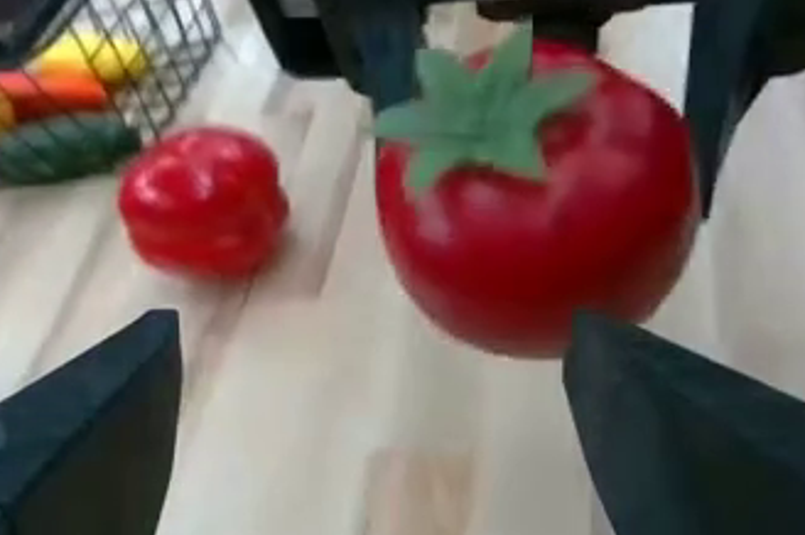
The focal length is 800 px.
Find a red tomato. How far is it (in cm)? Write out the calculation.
Position in the image: (202, 200)
Endpoints: (119, 202), (285, 202)
Apparent span = 285 − 119 = 166 px
Actual span ≈ 8.7 cm
Depth = focal length × actual span / apparent span = 800 × 8.7 / 166 = 41.9 cm
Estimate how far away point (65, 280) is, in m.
0.49
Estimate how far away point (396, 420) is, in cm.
33.3
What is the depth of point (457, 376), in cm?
33.7
